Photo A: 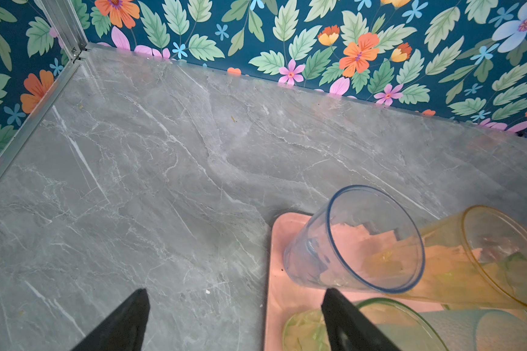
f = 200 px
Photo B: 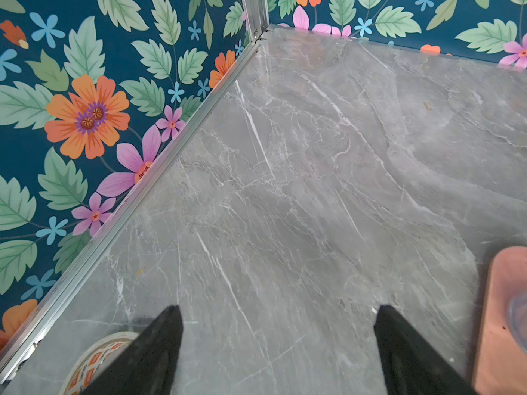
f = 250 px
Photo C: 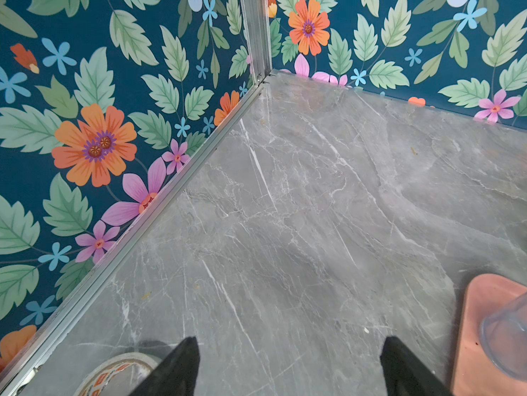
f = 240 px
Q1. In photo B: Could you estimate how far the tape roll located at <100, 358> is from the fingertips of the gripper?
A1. ~248 mm.

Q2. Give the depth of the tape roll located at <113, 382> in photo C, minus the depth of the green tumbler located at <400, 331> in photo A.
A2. 91 mm.

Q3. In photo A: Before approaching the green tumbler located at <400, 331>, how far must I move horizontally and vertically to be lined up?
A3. Right 116 mm / down 64 mm.

